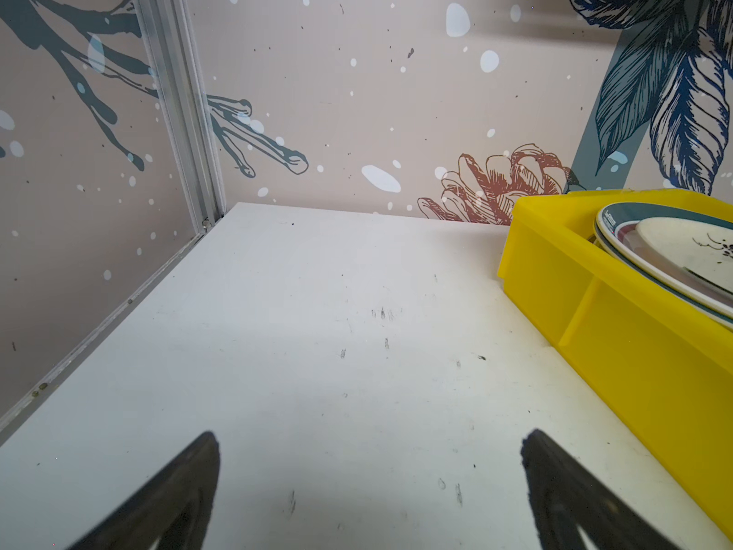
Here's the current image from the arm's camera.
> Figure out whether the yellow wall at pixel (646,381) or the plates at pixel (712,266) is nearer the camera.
the yellow wall
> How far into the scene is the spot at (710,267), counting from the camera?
26.4cm
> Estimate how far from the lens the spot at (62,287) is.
29.5cm
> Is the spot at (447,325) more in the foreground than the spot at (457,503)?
no
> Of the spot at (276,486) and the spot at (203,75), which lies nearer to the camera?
the spot at (276,486)
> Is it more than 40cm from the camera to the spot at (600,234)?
no
